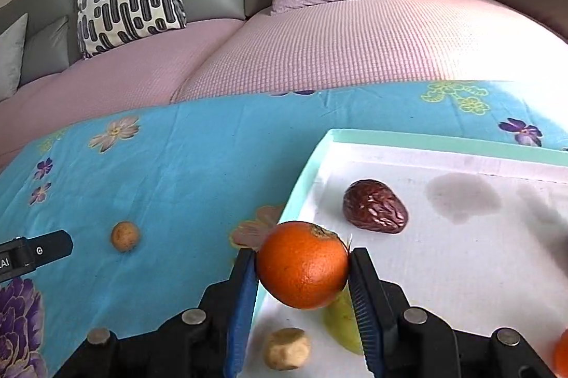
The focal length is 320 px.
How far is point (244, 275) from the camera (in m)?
0.098
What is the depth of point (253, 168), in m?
0.288
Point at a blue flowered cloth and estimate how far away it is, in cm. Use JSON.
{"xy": [198, 177], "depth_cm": 29.2}
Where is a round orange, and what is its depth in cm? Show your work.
Pixel: (303, 266)
Edges: (260, 246), (345, 285)
Apparent span = sqrt((345 - 260)^2 + (285 - 246)^2) = 94 px
Physical span: about 3.3 cm
Depth = focal length * physical span / apparent span = 320 * 3.3 / 94 = 11.2 cm
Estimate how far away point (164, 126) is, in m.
0.373
